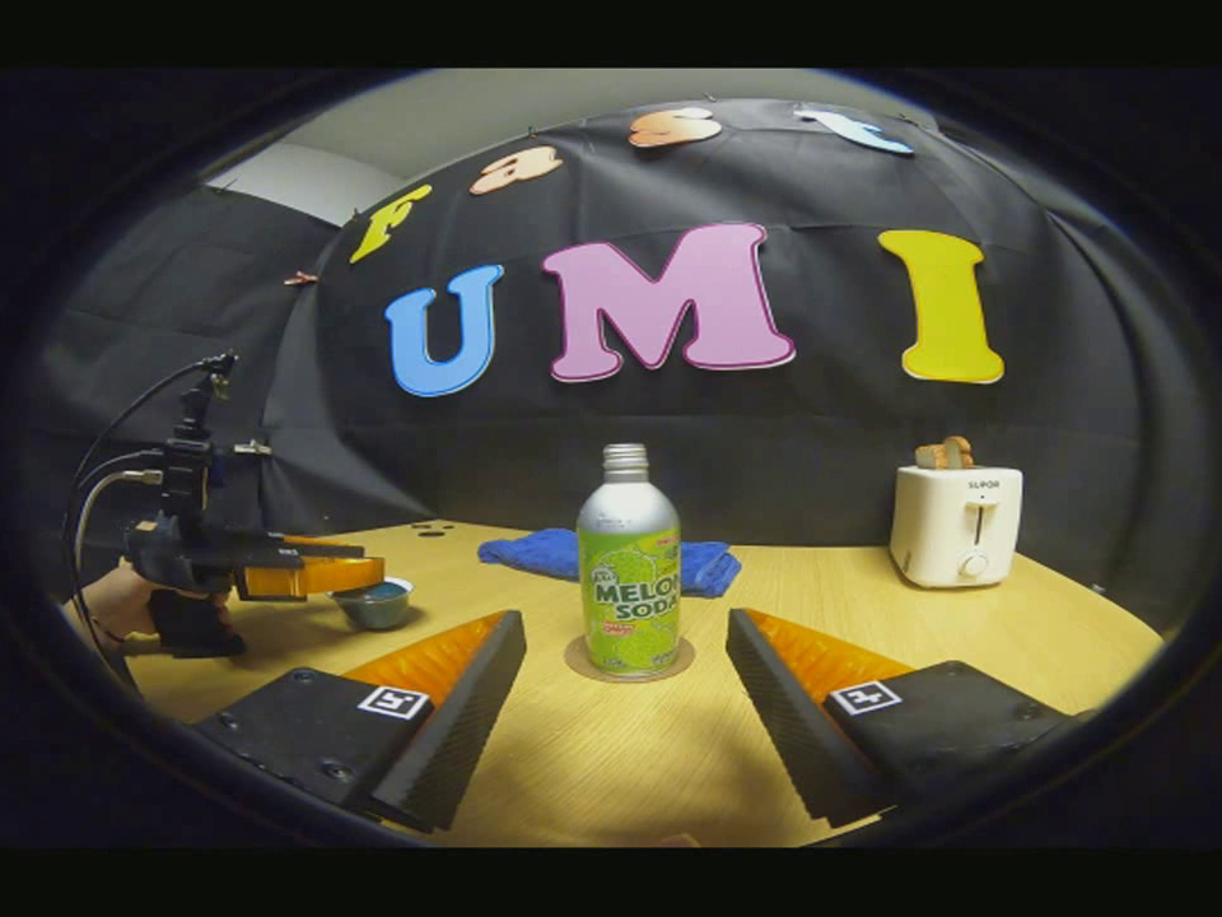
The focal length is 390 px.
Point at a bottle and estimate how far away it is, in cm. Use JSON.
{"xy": [628, 530], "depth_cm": 23.8}
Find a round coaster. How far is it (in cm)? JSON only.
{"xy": [577, 657], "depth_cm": 28.0}
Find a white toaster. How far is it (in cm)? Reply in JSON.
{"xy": [940, 517], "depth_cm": 28.6}
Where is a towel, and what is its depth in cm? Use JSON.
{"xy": [544, 552], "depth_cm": 49.6}
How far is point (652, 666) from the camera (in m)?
0.249
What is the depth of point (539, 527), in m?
0.711
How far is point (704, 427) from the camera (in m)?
0.543
